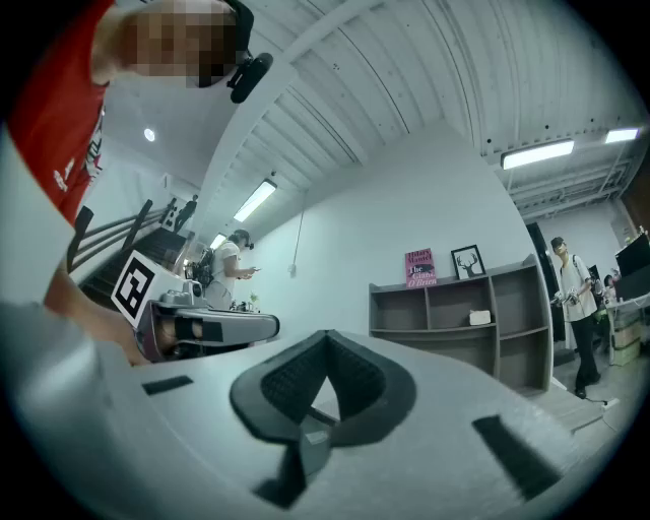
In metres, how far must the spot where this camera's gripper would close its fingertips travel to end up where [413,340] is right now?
0.87

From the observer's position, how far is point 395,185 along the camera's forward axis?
117.9 centimetres

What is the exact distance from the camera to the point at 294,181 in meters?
2.16

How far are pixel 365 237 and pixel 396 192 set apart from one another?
461 millimetres

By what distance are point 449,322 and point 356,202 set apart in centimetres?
122.1

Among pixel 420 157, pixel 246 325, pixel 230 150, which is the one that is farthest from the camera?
pixel 230 150

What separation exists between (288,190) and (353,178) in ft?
3.87

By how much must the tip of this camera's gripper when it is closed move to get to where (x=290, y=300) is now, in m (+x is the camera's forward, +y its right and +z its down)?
(1.461, -0.375, 0.413)

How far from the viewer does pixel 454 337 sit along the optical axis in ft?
1.89

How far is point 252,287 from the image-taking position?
92.63 inches

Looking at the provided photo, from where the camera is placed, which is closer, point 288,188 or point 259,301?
point 259,301

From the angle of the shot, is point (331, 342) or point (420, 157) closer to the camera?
point (331, 342)

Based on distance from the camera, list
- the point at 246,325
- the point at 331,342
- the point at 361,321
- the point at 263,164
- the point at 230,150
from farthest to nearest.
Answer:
the point at 263,164 > the point at 230,150 > the point at 361,321 > the point at 246,325 > the point at 331,342

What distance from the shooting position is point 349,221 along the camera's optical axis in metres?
1.40

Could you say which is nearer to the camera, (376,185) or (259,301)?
(376,185)

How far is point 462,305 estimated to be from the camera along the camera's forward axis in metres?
0.61

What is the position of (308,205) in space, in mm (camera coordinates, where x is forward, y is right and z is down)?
(2044, -259, -699)

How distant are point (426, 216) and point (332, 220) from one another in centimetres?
90.3

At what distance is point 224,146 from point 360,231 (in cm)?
182.5

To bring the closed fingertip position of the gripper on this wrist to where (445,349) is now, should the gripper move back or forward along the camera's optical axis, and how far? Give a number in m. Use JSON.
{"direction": "forward", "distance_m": 0.485}

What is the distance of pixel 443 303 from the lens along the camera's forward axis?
2.252ft

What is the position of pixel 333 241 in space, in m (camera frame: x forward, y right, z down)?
(1.449, 0.063, -0.144)

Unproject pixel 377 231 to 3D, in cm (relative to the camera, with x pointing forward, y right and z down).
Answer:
(115.5, 39.3, -19.7)

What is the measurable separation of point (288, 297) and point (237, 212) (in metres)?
1.72

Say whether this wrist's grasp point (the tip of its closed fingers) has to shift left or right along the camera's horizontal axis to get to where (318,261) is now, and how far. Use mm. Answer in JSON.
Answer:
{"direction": "left", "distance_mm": 77}

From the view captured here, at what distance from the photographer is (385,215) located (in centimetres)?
114.9

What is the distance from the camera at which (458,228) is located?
2.451ft
